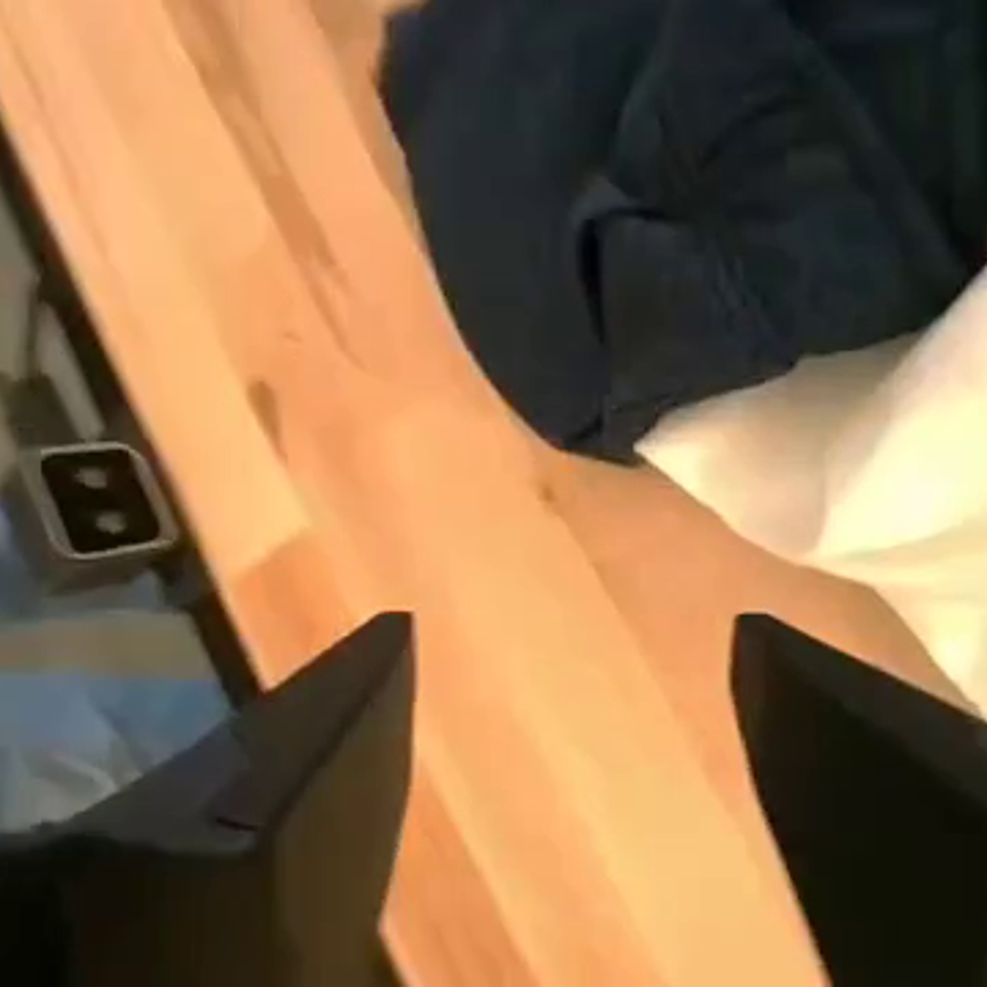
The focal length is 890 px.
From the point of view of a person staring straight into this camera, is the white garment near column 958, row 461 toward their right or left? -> Left
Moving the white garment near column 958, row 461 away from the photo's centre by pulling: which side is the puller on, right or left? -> Right
